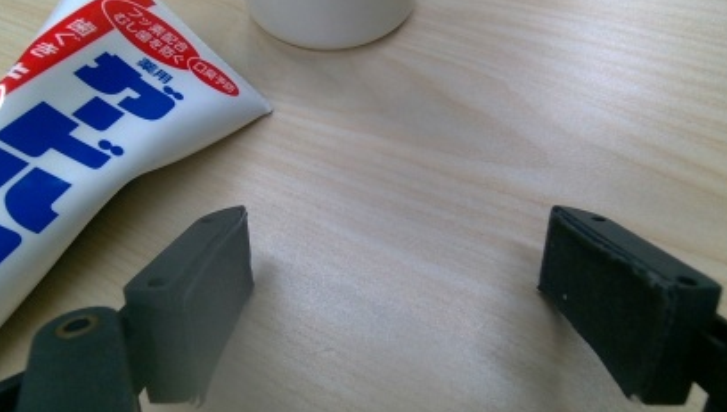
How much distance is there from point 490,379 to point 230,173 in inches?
3.70

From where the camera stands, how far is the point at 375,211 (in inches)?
4.55

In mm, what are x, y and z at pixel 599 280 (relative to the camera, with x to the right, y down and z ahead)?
(44, 14, 72)

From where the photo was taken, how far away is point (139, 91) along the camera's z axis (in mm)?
100

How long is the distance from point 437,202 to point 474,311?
33 millimetres

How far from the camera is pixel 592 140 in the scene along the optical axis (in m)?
0.128

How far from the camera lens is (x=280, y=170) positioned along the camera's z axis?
12.3cm

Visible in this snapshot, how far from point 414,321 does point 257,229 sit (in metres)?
0.052

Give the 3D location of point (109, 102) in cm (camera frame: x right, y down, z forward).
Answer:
(-6.3, -2.6, 9.5)

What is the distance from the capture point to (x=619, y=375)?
7.0cm

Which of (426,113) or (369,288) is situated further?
(426,113)

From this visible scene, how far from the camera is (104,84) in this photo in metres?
0.095

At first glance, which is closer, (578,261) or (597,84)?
(578,261)

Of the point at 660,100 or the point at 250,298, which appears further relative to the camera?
the point at 660,100

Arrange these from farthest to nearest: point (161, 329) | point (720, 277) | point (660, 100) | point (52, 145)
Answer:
point (660, 100), point (720, 277), point (52, 145), point (161, 329)

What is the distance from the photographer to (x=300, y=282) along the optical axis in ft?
0.346

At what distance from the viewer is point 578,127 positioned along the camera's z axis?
130mm

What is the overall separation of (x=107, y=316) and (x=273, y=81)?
0.104m

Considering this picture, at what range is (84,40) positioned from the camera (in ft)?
0.304

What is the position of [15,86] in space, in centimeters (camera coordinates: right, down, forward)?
(-7.4, -2.5, 8.2)

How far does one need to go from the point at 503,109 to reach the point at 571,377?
8.5cm

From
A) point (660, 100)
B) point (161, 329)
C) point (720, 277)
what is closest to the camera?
point (161, 329)
